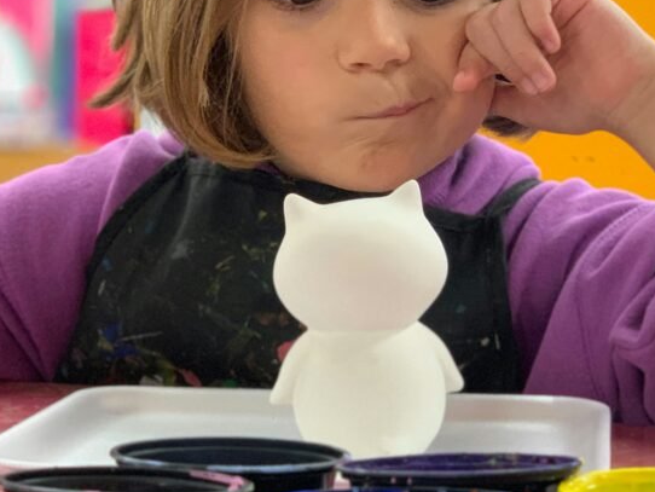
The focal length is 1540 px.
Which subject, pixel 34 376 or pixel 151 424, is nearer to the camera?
pixel 151 424

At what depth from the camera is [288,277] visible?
832mm

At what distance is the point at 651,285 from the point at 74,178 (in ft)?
1.59

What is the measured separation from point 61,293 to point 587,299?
1.35 feet

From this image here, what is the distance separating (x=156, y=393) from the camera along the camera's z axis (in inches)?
40.4

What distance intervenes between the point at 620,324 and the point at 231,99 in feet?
1.03

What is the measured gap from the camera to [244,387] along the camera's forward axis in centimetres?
114

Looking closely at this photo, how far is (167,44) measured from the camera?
43.3 inches

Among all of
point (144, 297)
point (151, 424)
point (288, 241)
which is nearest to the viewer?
point (288, 241)

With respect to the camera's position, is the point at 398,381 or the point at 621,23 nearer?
the point at 398,381

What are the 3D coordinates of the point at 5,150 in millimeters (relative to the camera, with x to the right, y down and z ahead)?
(-780, -231, 3772)

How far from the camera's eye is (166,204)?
3.98ft

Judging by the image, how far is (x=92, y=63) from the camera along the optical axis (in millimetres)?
3099

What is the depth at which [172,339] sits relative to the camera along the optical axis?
1172mm

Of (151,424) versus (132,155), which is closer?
(151,424)

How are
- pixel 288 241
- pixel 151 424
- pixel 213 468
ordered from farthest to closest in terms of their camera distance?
pixel 151 424 > pixel 288 241 > pixel 213 468

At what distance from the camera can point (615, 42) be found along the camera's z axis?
1.00 meters

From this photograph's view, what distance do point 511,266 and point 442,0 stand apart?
0.77 feet

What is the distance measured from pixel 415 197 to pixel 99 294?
43 centimetres

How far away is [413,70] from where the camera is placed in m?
0.98

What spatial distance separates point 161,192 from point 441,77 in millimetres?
308

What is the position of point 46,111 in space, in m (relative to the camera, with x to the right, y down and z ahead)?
(-0.67, -0.32, 3.71)

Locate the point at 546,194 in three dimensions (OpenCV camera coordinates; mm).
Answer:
(170, -40, 1190)
